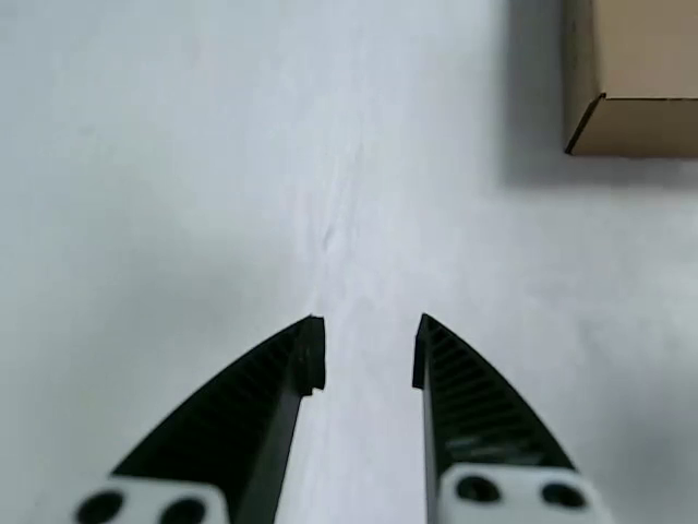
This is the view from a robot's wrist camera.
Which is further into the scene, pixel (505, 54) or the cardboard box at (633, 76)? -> pixel (505, 54)
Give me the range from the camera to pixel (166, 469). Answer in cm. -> 8.1
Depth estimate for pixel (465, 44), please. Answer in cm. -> 26.9
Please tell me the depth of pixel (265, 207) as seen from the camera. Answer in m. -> 0.255
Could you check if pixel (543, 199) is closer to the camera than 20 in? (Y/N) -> Y
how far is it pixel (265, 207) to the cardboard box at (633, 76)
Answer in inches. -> 6.8
